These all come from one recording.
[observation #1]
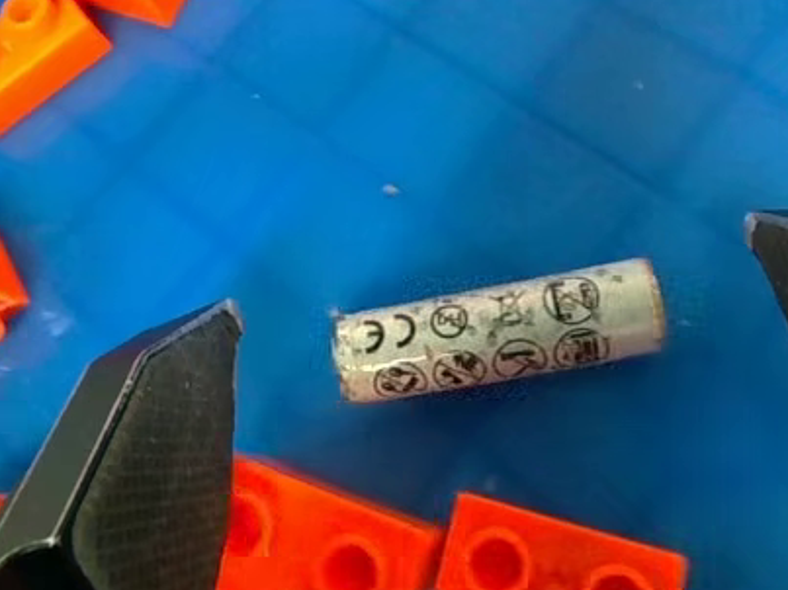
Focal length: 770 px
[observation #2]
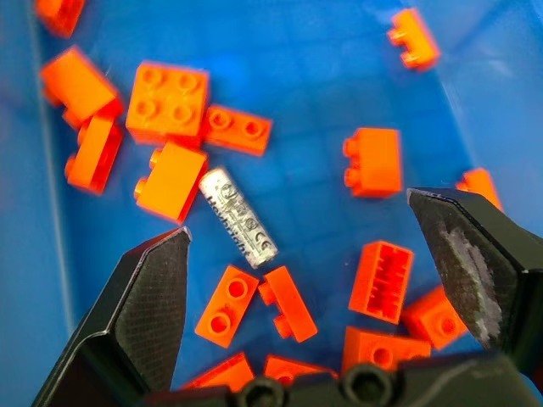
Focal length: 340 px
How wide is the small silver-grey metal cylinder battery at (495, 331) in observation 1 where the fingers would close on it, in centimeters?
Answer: 1.4 cm
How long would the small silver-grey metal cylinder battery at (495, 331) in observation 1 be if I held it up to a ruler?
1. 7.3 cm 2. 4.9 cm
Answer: 2. 4.9 cm
